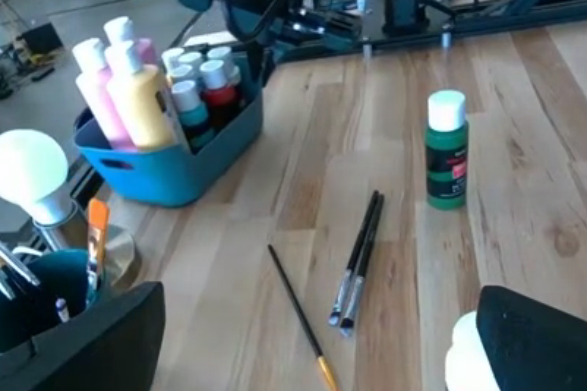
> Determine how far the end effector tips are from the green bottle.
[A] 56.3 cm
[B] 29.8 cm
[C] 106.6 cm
[B]
